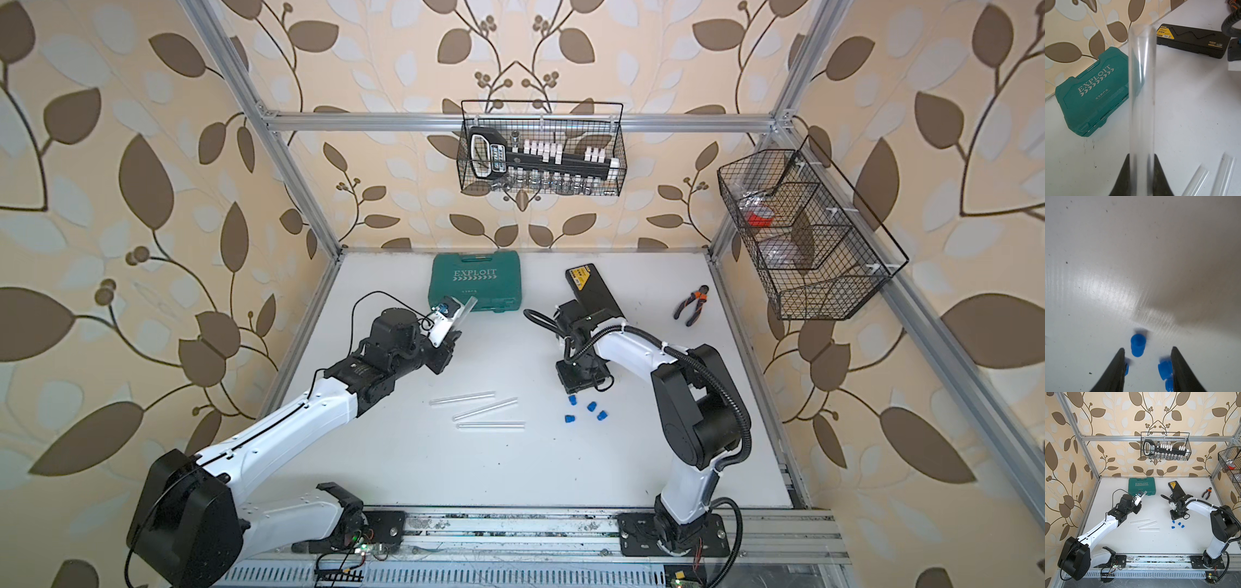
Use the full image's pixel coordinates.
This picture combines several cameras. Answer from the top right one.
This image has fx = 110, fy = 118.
How far do you reckon the spot at (1213, 57) is from the spot at (1235, 177) in meters? Return JSON.
=> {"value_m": 0.295}
Which of the two, the spot at (1213, 57) or the spot at (1211, 151), is further from the camera? Return JSON.
=> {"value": "spot at (1213, 57)"}
Out of the spot at (1217, 144) and the spot at (1223, 185), which is closer in? Return JSON.
=> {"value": "spot at (1223, 185)"}
how far is it the spot at (1217, 144) to the spot at (1169, 152)
[meters] Return JSON.
=> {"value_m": 0.101}
